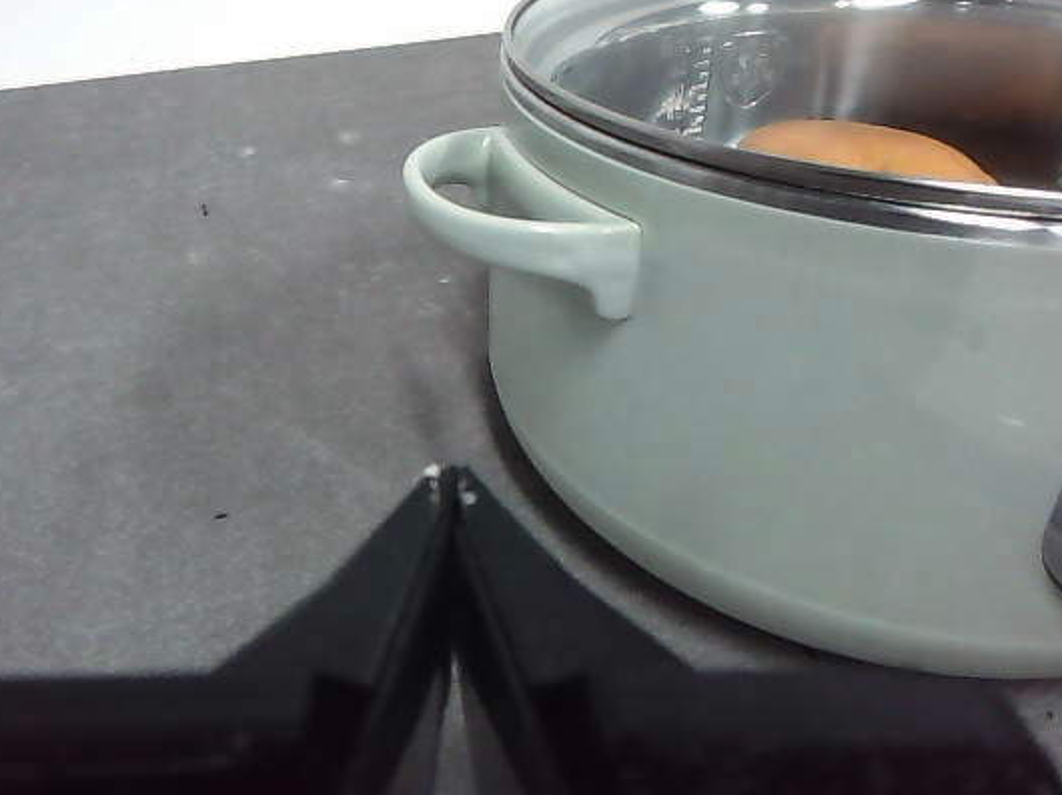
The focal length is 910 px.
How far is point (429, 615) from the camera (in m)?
0.10
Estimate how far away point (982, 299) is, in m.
0.17
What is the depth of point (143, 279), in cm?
44.7
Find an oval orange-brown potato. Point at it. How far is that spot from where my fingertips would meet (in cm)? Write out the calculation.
Where the fingertips would meet: at (449, 499), depth: about 13.3 cm
Oval orange-brown potato: at (832, 143), depth: about 28.0 cm
Ahead = object depth - fingertip depth = 28.0 - 13.3 = 14.7 cm
Right of the fingertips: about 11.7 cm
Down from the fingertips: about -8.0 cm
Distance = sqrt(ahead^2 + right^2 + down^2) = sqrt(14.7^2 + 11.7^2 + (-8.0)^2) = 20.4 cm
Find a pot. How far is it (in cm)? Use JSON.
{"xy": [788, 373], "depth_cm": 19.3}
